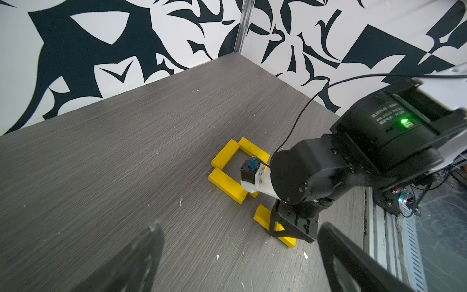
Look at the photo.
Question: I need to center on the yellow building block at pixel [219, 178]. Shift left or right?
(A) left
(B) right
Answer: A

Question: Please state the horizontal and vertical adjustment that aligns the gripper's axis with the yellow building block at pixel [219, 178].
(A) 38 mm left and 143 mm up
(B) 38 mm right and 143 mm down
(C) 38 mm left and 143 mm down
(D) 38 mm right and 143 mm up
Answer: C

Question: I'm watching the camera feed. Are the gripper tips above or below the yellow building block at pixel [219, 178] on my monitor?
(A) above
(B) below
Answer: B

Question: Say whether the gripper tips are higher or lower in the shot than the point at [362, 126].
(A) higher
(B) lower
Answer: B

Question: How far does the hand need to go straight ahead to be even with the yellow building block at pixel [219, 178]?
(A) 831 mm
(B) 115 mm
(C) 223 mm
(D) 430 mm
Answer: C

